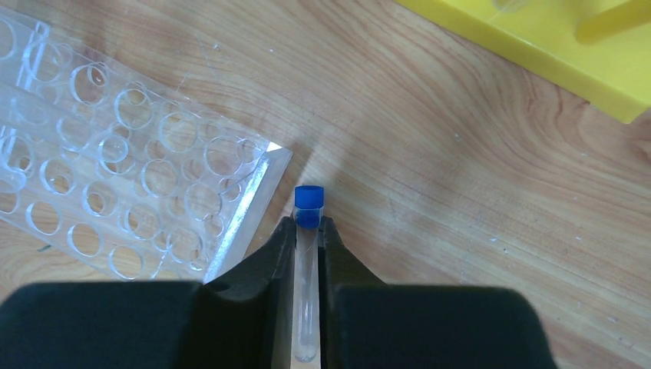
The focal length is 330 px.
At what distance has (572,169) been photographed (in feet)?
0.45

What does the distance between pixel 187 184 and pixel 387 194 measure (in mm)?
92

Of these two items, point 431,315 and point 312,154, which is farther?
point 312,154

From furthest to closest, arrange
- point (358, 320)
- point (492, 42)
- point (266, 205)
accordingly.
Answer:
1. point (266, 205)
2. point (492, 42)
3. point (358, 320)

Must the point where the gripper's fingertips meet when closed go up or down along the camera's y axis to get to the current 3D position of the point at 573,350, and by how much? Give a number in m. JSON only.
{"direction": "down", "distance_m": 0.057}

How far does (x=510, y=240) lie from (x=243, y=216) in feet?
0.39

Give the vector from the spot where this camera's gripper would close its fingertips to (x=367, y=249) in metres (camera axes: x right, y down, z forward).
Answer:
(0.027, 0.011, 0.003)

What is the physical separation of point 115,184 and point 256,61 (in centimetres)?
9.0

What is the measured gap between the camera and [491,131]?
0.457ft

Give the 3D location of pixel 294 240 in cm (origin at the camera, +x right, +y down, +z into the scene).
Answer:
(-1.0, 2.1, 12.0)

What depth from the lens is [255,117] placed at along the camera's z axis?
0.15 meters

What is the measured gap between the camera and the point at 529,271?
0.15m

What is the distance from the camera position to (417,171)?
145mm

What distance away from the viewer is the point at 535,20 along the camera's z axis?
11.9cm

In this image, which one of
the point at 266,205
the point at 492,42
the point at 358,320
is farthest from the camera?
the point at 266,205

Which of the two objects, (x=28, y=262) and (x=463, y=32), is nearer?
(x=463, y=32)

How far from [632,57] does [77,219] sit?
24.7cm

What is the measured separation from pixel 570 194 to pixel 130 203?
20.0 cm

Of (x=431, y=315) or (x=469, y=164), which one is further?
(x=469, y=164)

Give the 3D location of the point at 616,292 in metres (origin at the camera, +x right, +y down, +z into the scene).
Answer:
(0.129, 0.048, 0.144)

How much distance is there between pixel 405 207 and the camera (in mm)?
148

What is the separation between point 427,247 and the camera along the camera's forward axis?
14.9cm

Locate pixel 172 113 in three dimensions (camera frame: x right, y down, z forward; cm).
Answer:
(-6.9, -3.2, 15.0)

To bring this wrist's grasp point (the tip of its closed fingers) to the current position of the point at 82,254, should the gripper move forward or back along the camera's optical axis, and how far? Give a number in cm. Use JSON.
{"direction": "forward", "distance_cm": 1.8}

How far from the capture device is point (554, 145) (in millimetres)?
138

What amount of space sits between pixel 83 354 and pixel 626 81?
0.550 ft

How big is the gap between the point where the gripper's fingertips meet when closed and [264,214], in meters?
0.02
